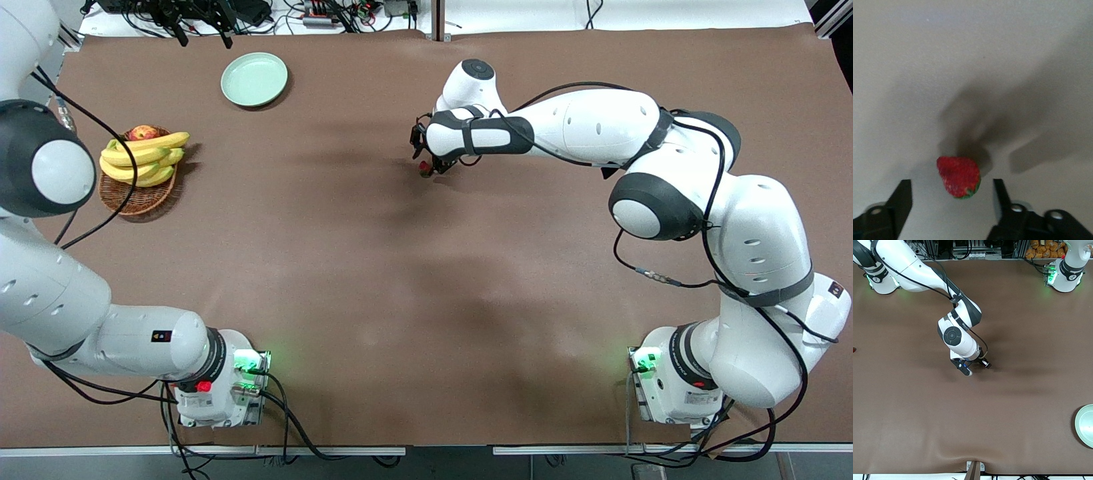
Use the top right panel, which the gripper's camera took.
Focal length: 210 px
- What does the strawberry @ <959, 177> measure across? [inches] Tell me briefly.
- To fit around the strawberry @ <959, 177>, the fingers should spread 1.1 in.
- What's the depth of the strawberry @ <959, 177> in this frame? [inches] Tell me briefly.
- The strawberry @ <959, 177> sits 5.8 in from the camera.
